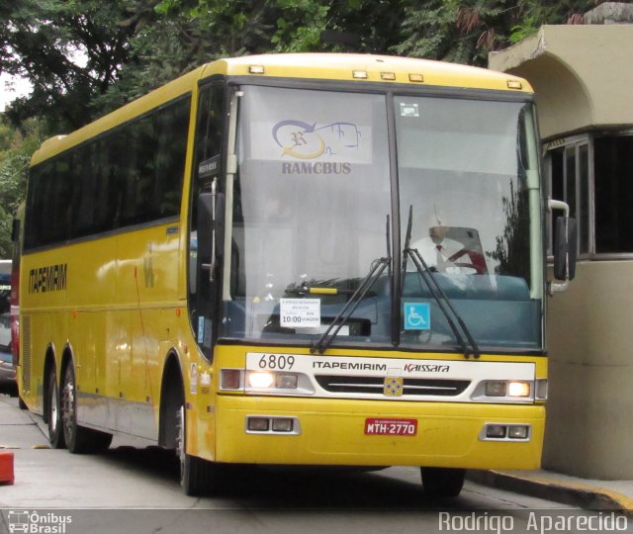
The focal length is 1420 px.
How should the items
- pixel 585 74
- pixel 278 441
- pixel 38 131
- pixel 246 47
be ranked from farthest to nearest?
pixel 38 131, pixel 246 47, pixel 585 74, pixel 278 441

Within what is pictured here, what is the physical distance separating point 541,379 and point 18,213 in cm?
1434

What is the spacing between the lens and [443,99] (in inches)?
429

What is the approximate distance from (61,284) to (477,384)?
7.84m

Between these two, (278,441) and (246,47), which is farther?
(246,47)

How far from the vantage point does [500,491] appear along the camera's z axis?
13.2 m

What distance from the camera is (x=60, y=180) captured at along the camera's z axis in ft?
57.2

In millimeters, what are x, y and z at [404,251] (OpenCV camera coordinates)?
(636, -111, 10336)

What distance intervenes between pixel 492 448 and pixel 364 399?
3.34 feet

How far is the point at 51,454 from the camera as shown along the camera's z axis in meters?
16.1

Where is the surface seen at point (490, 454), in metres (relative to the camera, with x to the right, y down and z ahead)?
(1.26, 1.36, 10.30)

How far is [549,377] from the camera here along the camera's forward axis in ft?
47.1

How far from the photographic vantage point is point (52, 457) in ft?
51.4

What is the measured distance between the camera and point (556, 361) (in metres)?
14.3

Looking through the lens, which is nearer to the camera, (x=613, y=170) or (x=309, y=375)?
(x=309, y=375)

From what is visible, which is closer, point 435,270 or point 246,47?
point 435,270

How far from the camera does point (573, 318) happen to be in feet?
45.8

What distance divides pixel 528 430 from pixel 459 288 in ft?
3.79

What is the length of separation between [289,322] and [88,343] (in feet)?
18.9

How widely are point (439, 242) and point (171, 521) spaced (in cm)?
279

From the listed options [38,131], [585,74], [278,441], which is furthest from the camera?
[38,131]

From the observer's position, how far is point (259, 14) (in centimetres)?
2198

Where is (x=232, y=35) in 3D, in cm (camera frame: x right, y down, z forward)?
(-130, -362, 2222)
